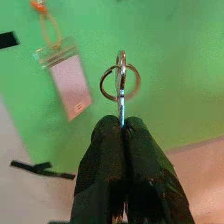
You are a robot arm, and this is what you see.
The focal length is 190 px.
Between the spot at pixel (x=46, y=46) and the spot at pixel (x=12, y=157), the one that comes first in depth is the spot at pixel (x=46, y=46).
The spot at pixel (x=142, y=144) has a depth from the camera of 0.071 m.
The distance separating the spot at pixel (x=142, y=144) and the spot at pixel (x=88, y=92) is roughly 0.224 m.
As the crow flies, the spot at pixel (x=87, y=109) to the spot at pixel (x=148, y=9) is 0.166 m.
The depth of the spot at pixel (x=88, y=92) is 0.286 m.
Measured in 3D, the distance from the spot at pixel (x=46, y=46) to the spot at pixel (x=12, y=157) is 0.207 m.
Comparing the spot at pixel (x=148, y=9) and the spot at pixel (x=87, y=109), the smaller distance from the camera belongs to the spot at pixel (x=148, y=9).
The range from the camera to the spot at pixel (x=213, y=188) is 0.518 m.
